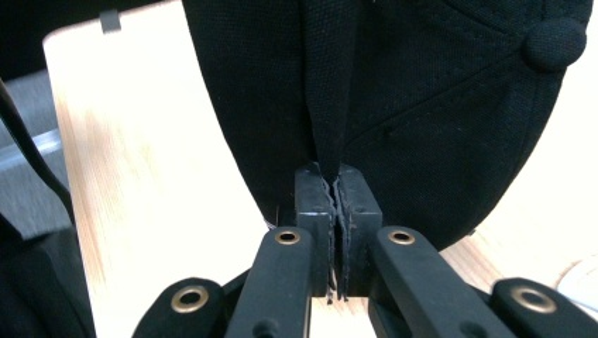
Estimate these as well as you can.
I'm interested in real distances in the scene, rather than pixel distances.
Please compute the straight-line distance between point 484,264 and point 428,190.
approx. 0.10 meters
Is the distance from the camera to point 578,135 smaller than the distance from the camera to point 315,230? Yes or no?
no
Distance between point 261,265 and point 578,135 please
approx. 0.28 meters
Looking at this photo, is point 105,295 or point 117,104 farther from where the picture was taken?
point 117,104
